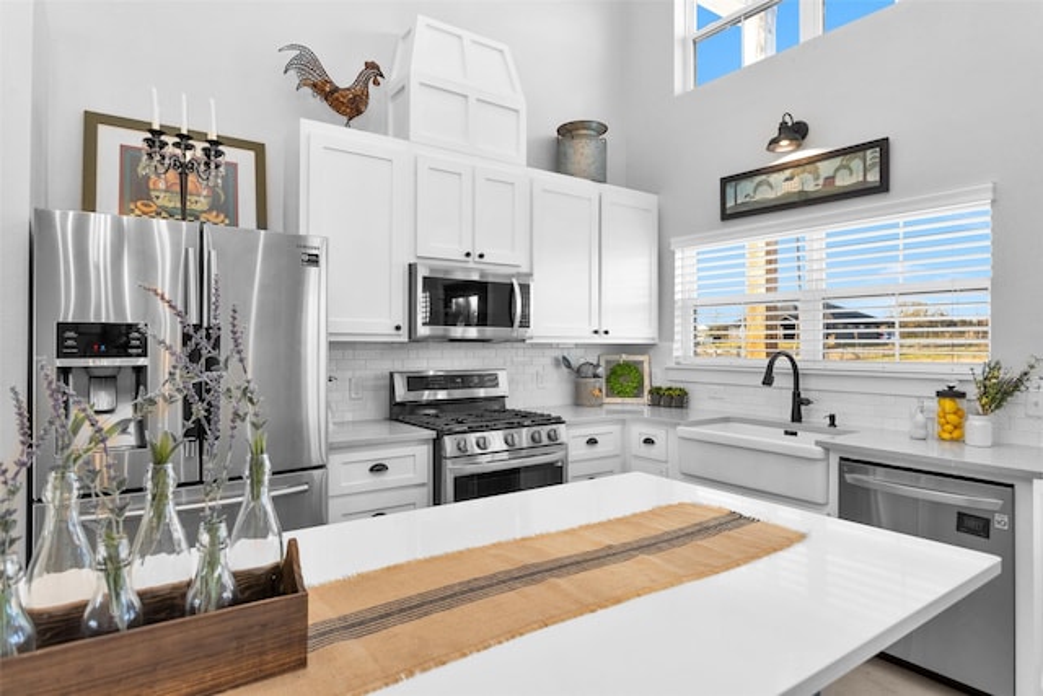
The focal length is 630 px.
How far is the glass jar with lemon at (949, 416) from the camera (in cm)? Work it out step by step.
Edge pixels: (950, 385), (950, 442)
Actual size ≈ 25.8 cm
Size in pixels = 442 − 385 = 57 px
Depth = focal length × actual size / size in pixels = 630 × 25.8 / 57 = 285.2 cm
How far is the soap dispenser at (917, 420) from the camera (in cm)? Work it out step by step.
Edge pixels: (919, 400), (918, 440)
Actual size ≈ 18.4 cm
Size in pixels = √((919 − 918)² + (440 − 400)²) = 40 px
Depth = focal length × actual size / size in pixels = 630 × 18.4 / 40 = 289.8 cm
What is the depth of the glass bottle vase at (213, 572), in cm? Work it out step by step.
Edge pixels: (210, 519), (210, 612)
Actual size ≈ 11.9 cm
Size in pixels = 612 − 519 = 93 px
Depth = focal length × actual size / size in pixels = 630 × 11.9 / 93 = 80.6 cm
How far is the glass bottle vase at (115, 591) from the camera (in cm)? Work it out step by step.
Edge pixels: (112, 533), (111, 632)
Actual size ≈ 11.6 cm
Size in pixels = √((112 − 111)² + (632 − 533)²) = 99 px
Depth = focal length × actual size / size in pixels = 630 × 11.6 / 99 = 73.8 cm
